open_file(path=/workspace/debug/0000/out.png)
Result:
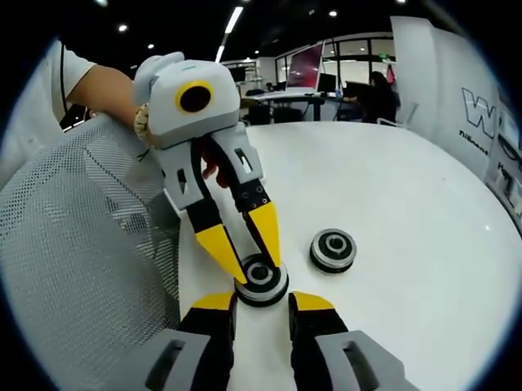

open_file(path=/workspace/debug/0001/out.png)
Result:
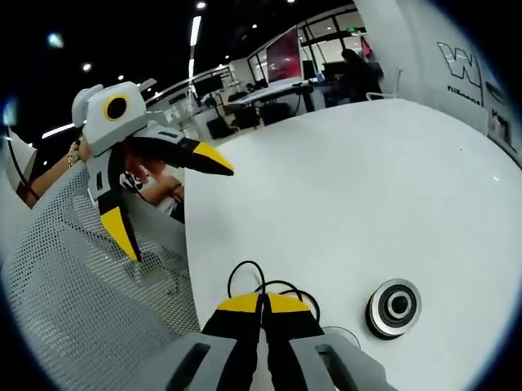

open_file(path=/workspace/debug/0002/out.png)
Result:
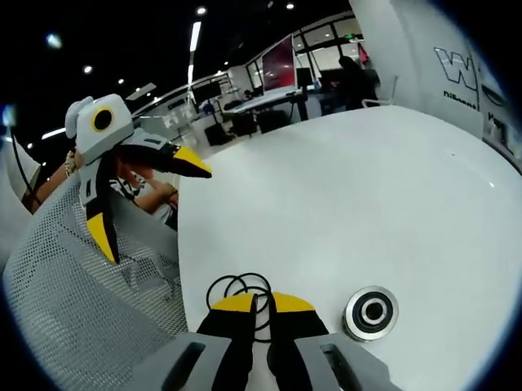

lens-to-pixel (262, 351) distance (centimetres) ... 9.8
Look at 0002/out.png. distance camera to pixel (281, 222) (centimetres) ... 20.1
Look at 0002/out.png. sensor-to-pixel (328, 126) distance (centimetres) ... 44.7
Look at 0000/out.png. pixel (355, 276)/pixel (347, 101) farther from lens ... pixel (347, 101)
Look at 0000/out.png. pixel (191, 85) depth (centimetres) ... 8.7
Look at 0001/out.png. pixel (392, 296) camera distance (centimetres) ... 7.8
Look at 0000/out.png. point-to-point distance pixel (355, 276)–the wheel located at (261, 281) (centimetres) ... 8.5
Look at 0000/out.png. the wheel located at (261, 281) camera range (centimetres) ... 11.7
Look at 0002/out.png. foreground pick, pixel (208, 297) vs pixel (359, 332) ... pixel (359, 332)
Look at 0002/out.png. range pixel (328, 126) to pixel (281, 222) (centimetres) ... 39.7
